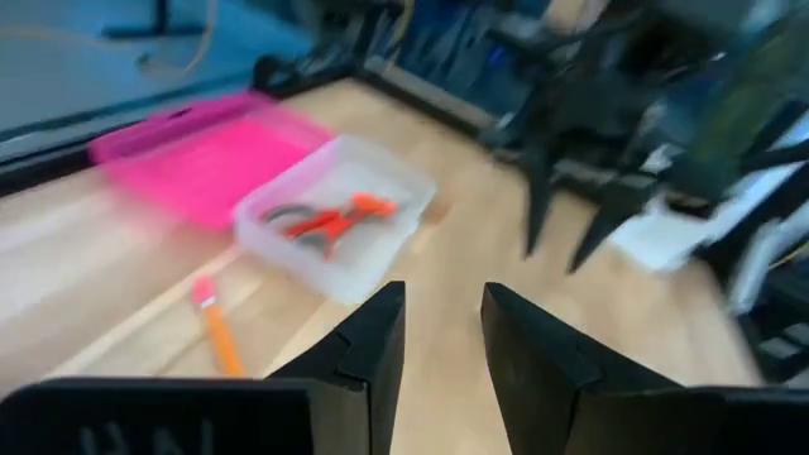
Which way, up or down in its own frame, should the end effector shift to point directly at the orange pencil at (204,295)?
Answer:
To aim directly at the orange pencil at (204,295), the end effector must shift, in its own frame, down.
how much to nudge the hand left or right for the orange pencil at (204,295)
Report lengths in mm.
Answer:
For the orange pencil at (204,295): 167 millimeters to the left.
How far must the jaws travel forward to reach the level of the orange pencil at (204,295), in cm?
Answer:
That'd be 17.9 centimeters.
